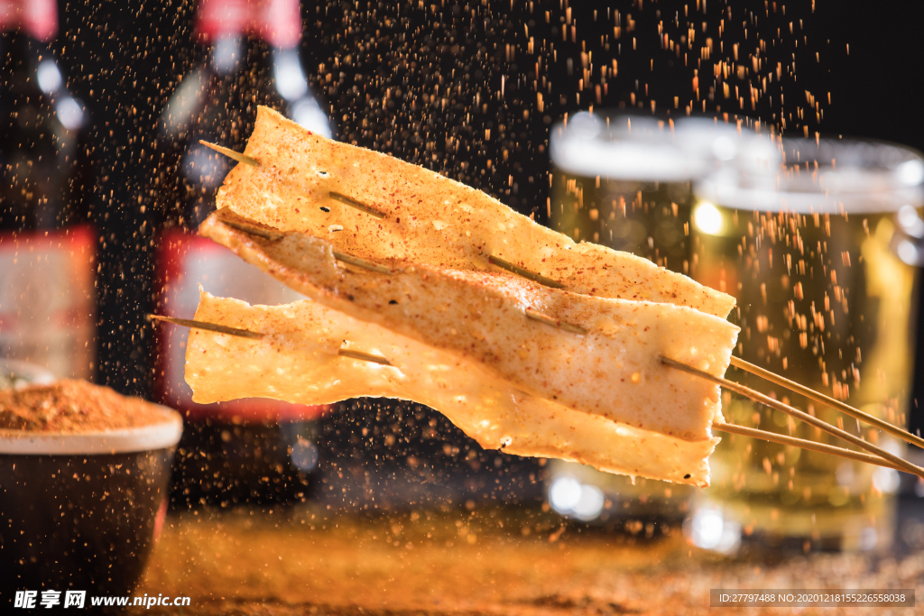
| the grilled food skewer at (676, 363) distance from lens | 14.2 in |
